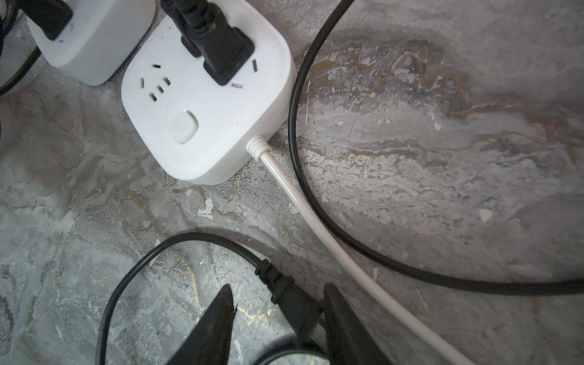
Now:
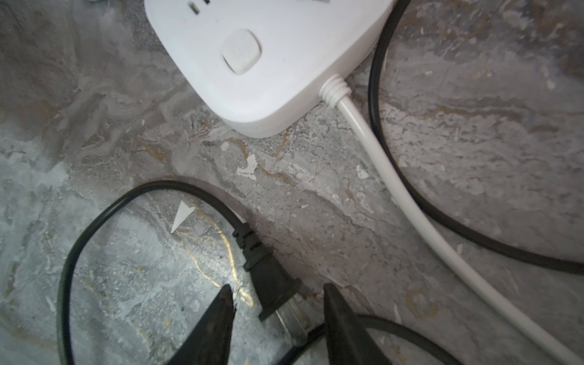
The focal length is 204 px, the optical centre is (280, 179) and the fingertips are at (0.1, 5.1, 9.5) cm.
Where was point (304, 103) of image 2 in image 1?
[236, 159]
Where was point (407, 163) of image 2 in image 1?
[328, 199]
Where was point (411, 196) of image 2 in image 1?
[331, 228]
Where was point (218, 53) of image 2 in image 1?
[168, 129]
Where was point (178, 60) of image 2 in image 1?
[143, 136]
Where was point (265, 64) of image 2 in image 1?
[200, 135]
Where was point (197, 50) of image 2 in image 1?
[154, 128]
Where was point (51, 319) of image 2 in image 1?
[59, 345]
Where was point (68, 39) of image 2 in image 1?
[78, 115]
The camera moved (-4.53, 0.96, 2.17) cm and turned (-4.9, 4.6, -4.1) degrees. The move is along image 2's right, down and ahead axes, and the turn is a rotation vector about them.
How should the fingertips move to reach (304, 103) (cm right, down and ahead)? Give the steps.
Same point in image 1: (236, 159)
Lens distortion: small
Without the rotation = (236, 159) rotated by (4.9, -4.6, 4.1) degrees = (220, 137)
Parallax in x = 220 − 304 = -84 px
Pixels from centre = 220 − 280 = -60 px
Depth = (focal length × move right − pixels from centre × move ahead) / parallax = (204 × (-4.53) − (-60) × 2.17) / (-84) = (-924.12 − (-130.2)) / (-84) = -793.92 / (-84) = 9.5 cm
Right of the camera ≈ 1.1 cm
Down from the camera ≈ -3.3 cm
Offset = (right, down, depth) − fingertips = (1.1, -3.3, 9.5) − (0.1, 5.1, 9.5) = (1.0, -8.4, 0.0) cm
Between the fingers? no
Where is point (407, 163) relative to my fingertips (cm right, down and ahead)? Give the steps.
Same point in image 1: (328, 199)
Lens distortion: small
Without the rotation = (328, 199) rotated by (4.9, -4.6, 4.1) degrees = (310, 184)
Parallax in x = 310 − 407 = -97 px
Pixels from centre = 310 − 280 = 30 px
Depth = (focal length × move right − pixels from centre × move ahead) / parallax = (204 × (-4.53) − 30 × 2.17) / (-97) = (-924.12 − 65.1) / (-97) = -989.22 / (-97) = 10.2 cm
Right of the camera = (x − centre x) × depth / focal length = (407 − 280) × 10.2 / 204 = 6.3 cm
Down from the camera = (y − centre y) × depth / focal length = (163 − 179) × 10.2 / 204 = -0.8 cm
Offset = (right, down, depth) − fingertips = (6.3, -0.8, 10.2) − (0.1, 5.1, 9.5) = (6.2, -5.9, 0.7) cm
Between the fingers? no
